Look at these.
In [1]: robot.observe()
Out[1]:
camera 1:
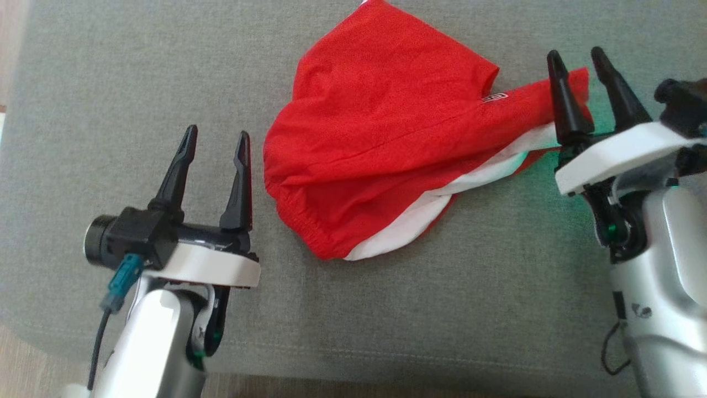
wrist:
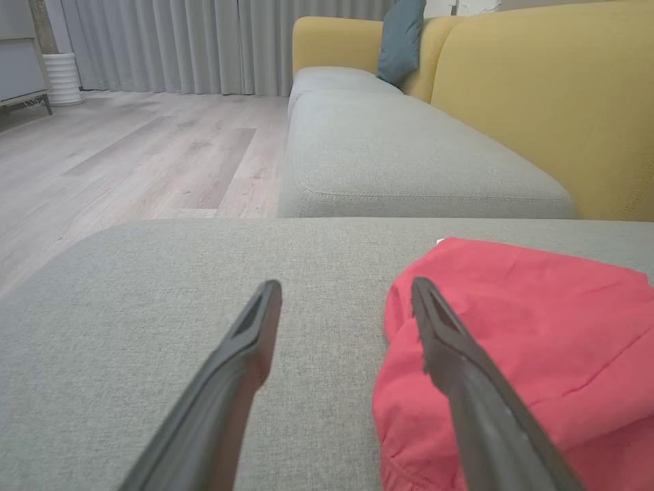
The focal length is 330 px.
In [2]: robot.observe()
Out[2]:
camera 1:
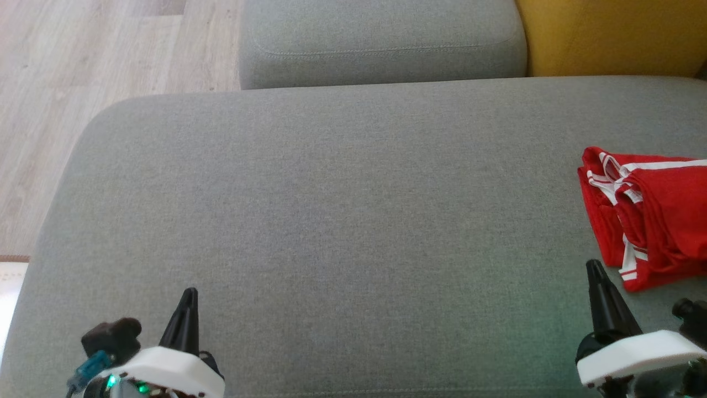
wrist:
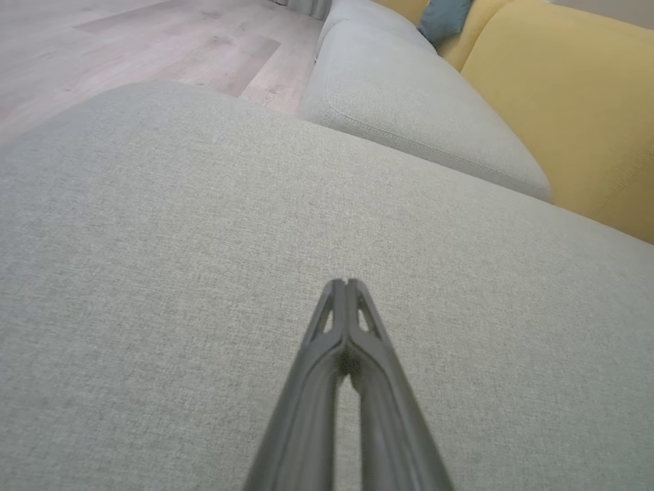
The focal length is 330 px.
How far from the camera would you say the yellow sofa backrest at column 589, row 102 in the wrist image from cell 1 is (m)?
0.630 m
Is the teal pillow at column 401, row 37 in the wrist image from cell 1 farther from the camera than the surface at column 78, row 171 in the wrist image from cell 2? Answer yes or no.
yes
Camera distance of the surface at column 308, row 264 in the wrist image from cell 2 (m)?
0.241 m
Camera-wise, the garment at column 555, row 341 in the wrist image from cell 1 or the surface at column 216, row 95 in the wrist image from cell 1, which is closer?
the garment at column 555, row 341 in the wrist image from cell 1
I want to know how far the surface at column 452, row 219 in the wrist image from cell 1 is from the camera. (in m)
0.417 m
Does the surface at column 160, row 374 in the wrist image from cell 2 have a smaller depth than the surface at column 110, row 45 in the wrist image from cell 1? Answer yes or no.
yes
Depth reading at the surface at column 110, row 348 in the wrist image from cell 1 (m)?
0.224 m
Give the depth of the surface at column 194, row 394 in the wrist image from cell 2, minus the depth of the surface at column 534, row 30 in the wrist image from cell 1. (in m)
-0.659 m
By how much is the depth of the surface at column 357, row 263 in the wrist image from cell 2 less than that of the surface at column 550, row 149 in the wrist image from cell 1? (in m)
0.472 m
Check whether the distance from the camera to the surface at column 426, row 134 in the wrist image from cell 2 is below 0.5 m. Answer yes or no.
no
